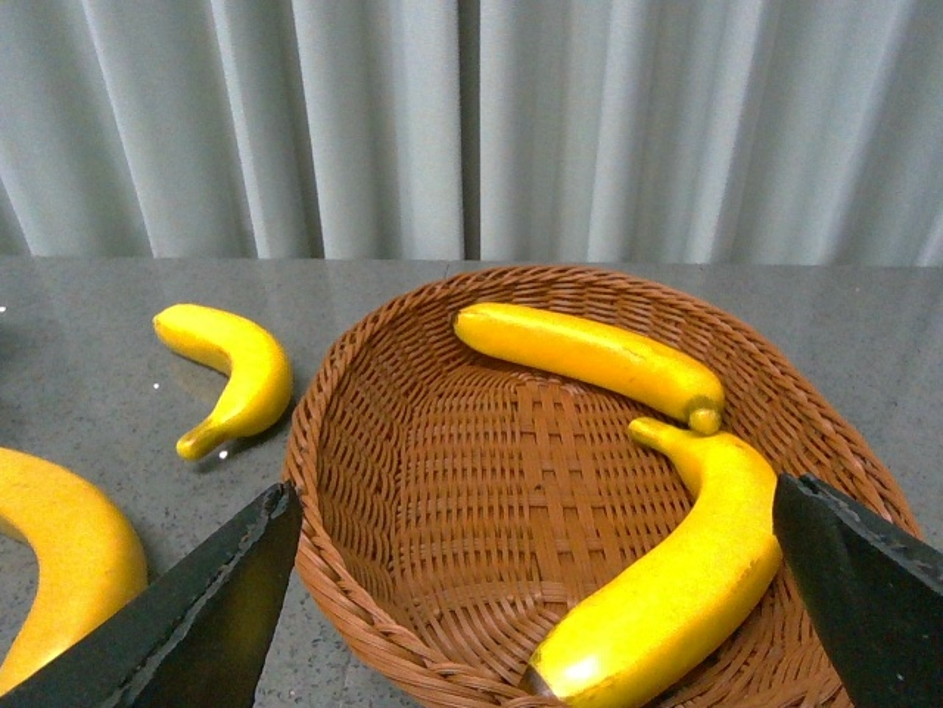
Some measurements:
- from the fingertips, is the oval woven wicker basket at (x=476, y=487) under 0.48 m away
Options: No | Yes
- Yes
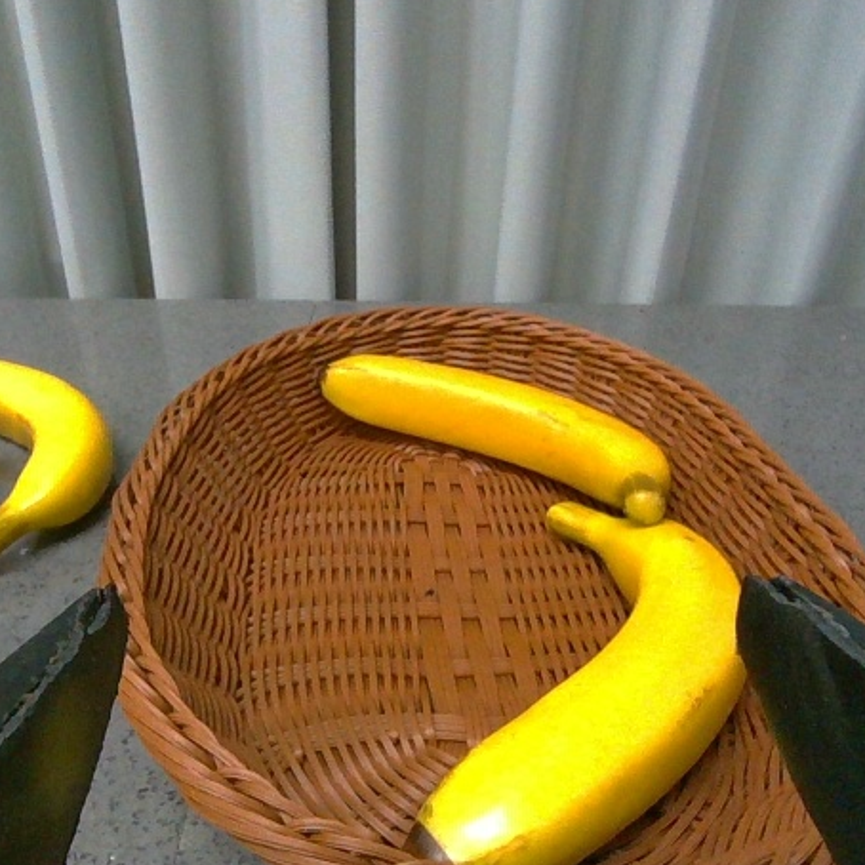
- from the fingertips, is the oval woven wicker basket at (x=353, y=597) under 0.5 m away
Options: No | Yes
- Yes
